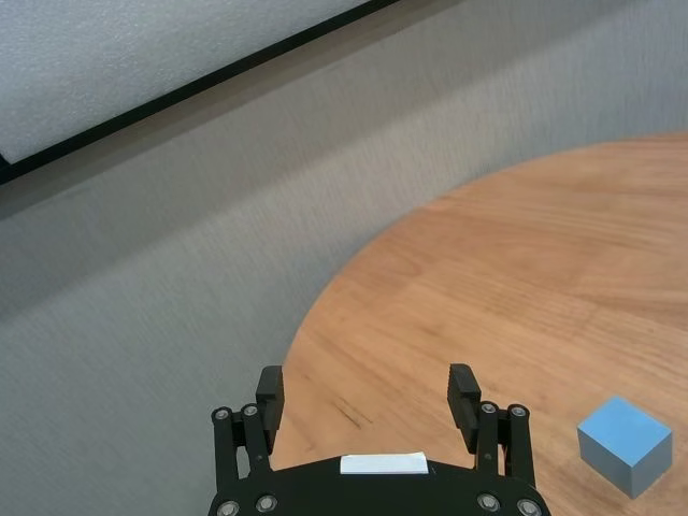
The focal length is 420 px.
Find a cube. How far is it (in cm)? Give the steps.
Position in the image: (625, 443)
Endpoints: (601, 475), (648, 415)
Apparent span = sqrt((648 - 601)^2 + (475 - 415)^2) = 76 px
True span ≈ 4.1 cm
Depth = focal length * true span / apparent span = 420 * 4.1 / 76 = 22.7 cm
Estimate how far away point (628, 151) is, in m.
0.485
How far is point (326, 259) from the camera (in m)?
0.550
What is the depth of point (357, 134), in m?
0.502
